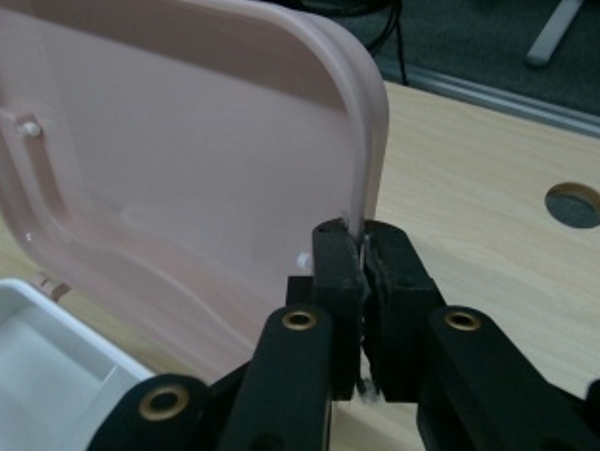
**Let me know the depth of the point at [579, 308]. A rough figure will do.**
30 centimetres

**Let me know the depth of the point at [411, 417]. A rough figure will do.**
28 centimetres

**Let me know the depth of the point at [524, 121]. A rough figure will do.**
41 centimetres

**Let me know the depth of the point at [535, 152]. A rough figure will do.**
39 centimetres

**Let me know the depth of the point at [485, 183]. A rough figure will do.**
38 centimetres

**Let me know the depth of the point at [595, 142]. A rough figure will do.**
38 centimetres

